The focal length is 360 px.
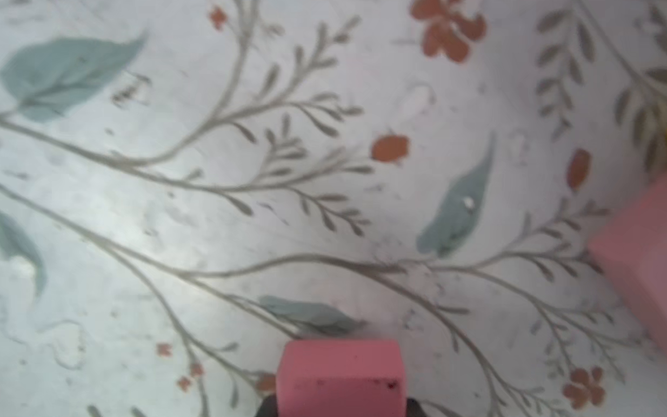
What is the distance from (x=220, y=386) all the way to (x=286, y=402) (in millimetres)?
30

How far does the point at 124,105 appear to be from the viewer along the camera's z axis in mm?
82

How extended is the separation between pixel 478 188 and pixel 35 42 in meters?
0.10

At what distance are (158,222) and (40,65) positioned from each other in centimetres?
3.9

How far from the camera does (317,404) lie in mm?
76

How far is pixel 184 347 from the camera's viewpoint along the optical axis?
3.72 inches

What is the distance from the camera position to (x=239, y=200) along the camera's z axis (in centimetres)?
8.8

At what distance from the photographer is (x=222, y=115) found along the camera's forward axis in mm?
84

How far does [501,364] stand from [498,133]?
2.41 inches

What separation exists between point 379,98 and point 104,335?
0.09m

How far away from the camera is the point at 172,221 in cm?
8.8

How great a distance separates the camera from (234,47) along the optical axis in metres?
0.08

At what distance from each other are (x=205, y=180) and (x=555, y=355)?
0.349ft

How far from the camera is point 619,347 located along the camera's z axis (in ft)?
0.34

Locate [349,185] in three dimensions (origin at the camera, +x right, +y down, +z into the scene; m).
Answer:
(0.004, -0.005, 0.089)

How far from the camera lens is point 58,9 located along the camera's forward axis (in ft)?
0.26

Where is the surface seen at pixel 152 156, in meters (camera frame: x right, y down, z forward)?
(-0.041, -0.011, 0.085)

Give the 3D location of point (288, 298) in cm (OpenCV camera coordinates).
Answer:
(-1.2, 2.2, 9.4)
